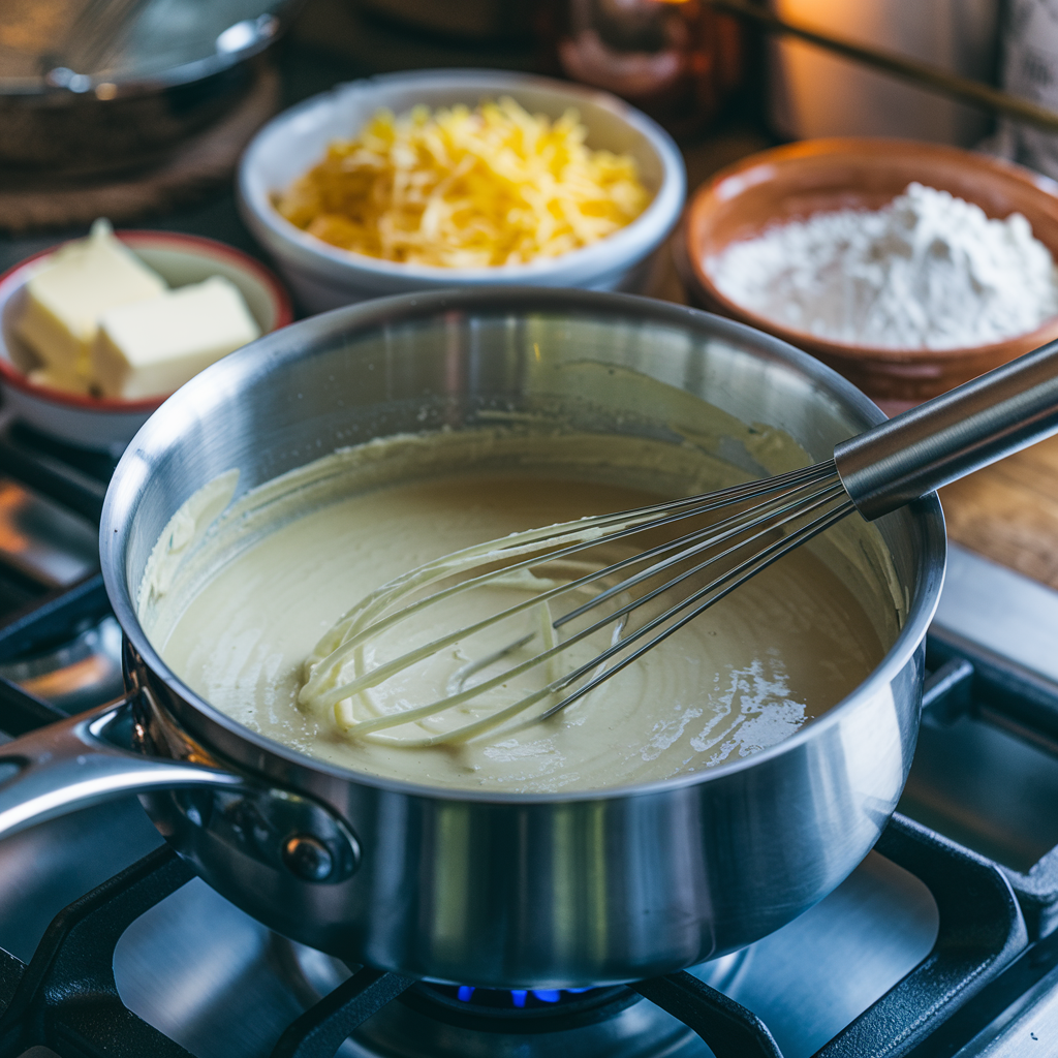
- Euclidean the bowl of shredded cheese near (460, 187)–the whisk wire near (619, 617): 22.5 cm
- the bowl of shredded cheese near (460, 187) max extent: 14.7 cm
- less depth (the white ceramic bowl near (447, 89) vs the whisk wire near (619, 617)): The whisk wire
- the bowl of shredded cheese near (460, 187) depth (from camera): 65.6 cm
